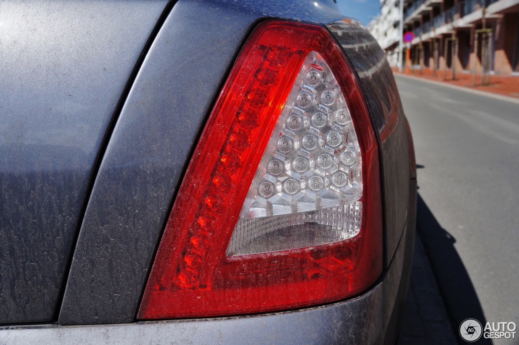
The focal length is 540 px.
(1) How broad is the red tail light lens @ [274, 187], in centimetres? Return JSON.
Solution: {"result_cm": 26.7}
